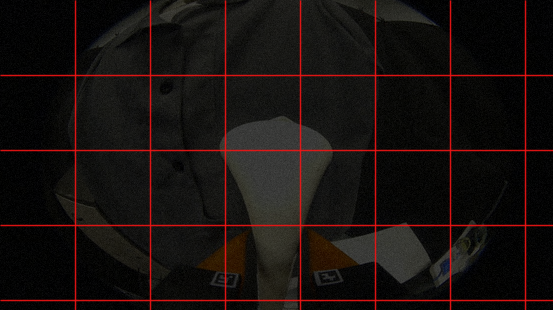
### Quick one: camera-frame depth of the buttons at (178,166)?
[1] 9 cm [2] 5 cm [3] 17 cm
3

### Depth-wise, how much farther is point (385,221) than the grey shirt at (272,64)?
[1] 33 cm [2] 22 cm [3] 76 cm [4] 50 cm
3

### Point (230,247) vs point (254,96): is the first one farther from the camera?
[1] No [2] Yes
1

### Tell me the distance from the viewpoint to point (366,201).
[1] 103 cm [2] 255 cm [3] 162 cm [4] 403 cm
1

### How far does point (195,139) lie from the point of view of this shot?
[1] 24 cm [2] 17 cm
2

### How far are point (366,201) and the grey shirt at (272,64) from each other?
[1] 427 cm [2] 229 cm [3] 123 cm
3

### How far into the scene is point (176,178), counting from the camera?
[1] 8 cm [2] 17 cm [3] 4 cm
2

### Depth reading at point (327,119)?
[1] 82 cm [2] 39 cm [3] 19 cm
3

